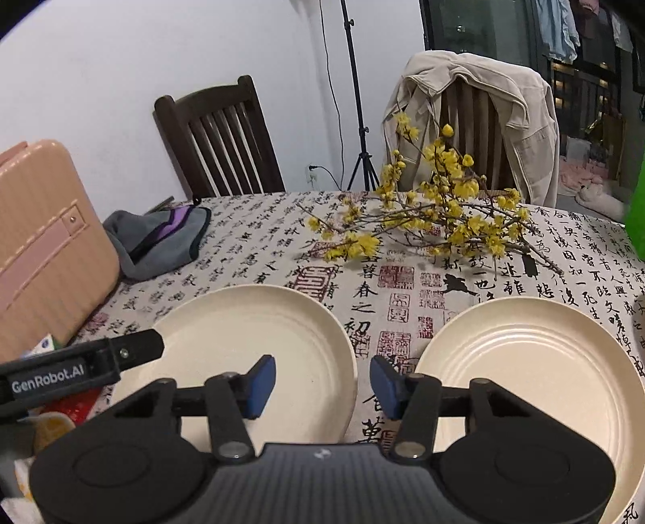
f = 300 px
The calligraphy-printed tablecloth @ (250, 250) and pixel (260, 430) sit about 0.242 meters from each other.
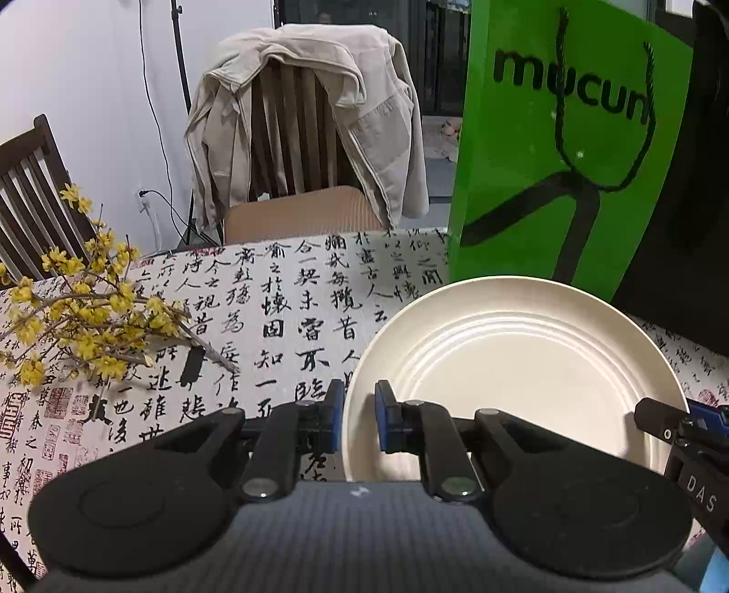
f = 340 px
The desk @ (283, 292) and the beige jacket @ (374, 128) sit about 0.679 meters from each other.
